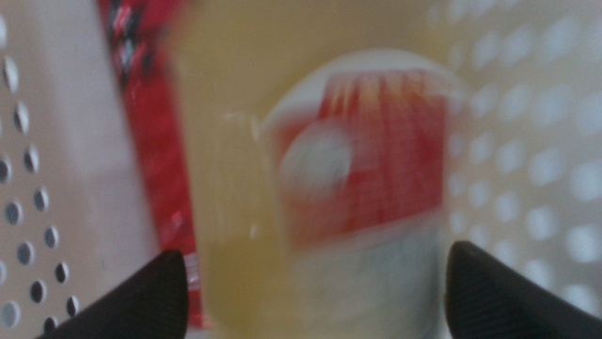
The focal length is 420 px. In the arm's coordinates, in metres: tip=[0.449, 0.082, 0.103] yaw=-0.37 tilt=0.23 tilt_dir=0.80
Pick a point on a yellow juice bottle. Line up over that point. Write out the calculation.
Yellow juice bottle: pixel (320, 179)
Spot straight below the gripper: (296, 203)
Error right in the image ≈ 0.011 m
Error up in the image ≈ 0.010 m
Image right, in the arm's axes = (cos(yaw), sin(yaw)) = (cos(-0.37), sin(-0.37)) = (0.932, -0.362)
Image up, in the arm's axes = (-sin(yaw), cos(yaw)) = (0.362, 0.932)
Move = error right · image right + error up · image up = 0.011 · (0.932, -0.362) + 0.010 · (0.362, 0.932) = (0.014, 0.005) m
Target = tip + move = (0.449, 0.082) + (0.014, 0.005) = (0.463, 0.087) m
Length of the move = √(0.014² + 0.005²) = 0.015 m
Already lined up (within 0.02 m)? 0.015 < 0.02, so yes
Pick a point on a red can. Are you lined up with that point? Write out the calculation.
Red can: pixel (141, 122)
Spot straight below the gripper: (296, 203)
Error right in the image ≈ -0.068 m
Error up in the image ≈ 0.040 m
Image right, in the arm's axes = (cos(yaw), sin(yaw)) = (cos(-0.37), sin(-0.37)) = (0.932, -0.362)
Image up, in the arm's axes = (-sin(yaw), cos(yaw)) = (0.362, 0.932)
Move = error right · image right + error up · image up = -0.068 · (0.932, -0.362) + 0.040 · (0.362, 0.932) = (-0.049, 0.062) m
Target = tip + move = (0.449, 0.082) + (-0.049, 0.062) = (0.400, 0.144) m
Length of the move = √((-0.049)² + 0.062²) = 0.079 m
Lined up (within 0.02 m)? 0.079 ≥ 0.02, so no
